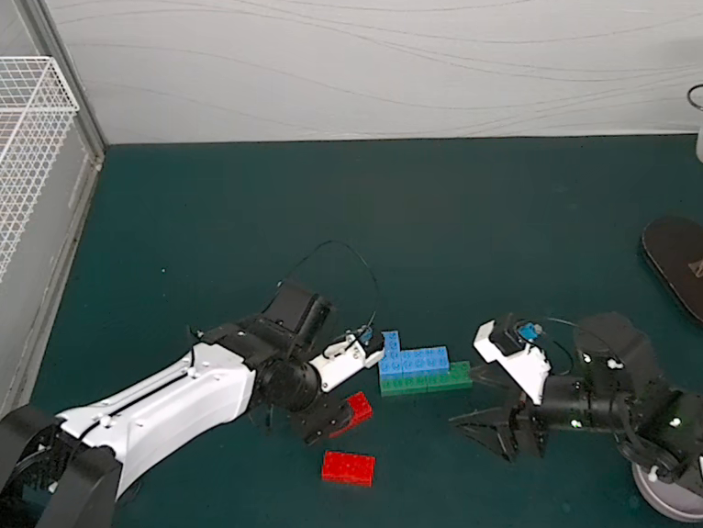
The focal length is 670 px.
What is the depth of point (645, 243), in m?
1.083
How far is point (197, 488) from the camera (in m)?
0.846
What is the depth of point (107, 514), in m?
0.449
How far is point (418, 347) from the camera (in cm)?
94.3
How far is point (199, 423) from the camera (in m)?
0.564
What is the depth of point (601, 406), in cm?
67.4
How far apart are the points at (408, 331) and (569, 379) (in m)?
0.292
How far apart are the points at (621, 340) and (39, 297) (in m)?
0.903
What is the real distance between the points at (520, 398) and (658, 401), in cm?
13.4
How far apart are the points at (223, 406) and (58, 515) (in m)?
0.179
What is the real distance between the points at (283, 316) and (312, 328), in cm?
4.0
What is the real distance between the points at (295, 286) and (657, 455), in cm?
38.8
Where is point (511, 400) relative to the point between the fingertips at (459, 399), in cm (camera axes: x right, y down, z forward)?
4.7, -2.0, -7.4
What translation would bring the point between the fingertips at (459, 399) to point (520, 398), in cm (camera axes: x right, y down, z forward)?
5.6, -2.3, -7.6
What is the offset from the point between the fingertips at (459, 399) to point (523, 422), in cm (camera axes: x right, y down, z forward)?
5.7, -0.2, -8.9
